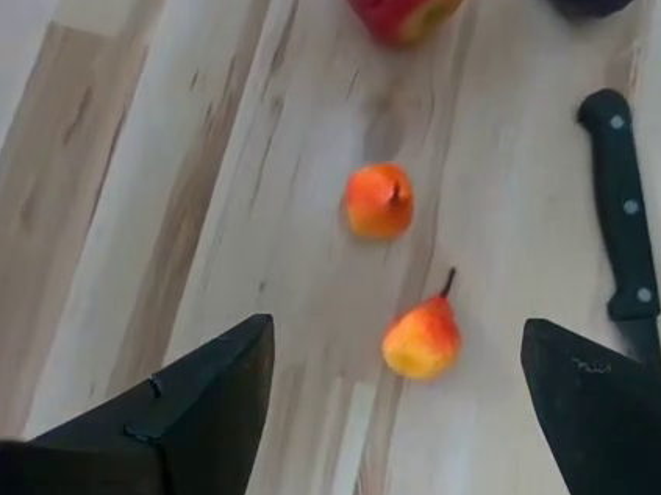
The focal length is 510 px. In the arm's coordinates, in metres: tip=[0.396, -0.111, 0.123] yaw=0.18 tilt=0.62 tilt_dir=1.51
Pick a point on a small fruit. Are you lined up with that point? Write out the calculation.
Small fruit: pixel (419, 338)
Going straight down, the gripper lands at: (334, 366)
Gap right in the picture ≈ 0.029 m
Gap up in the picture ≈ 0.009 m
Picture right, in the arm's axes = (cos(yaw), sin(yaw)) = (cos(0.18), sin(0.18)) = (0.984, 0.179)
Picture up, in the arm's axes = (-sin(yaw), cos(yaw)) = (-0.179, 0.984)
Move = gap right × picture right + gap up × picture up = 0.029 × (0.984, 0.179) + 0.009 × (-0.179, 0.984) = (0.027, 0.014) m
New position = tip + move = (0.396, -0.111) + (0.027, 0.014) = (0.423, -0.097) m
Length of the move = √(0.027² + 0.014²) = 0.030 m
Lined up (within 0.02 m)? 0.030 ≥ 0.02, so no
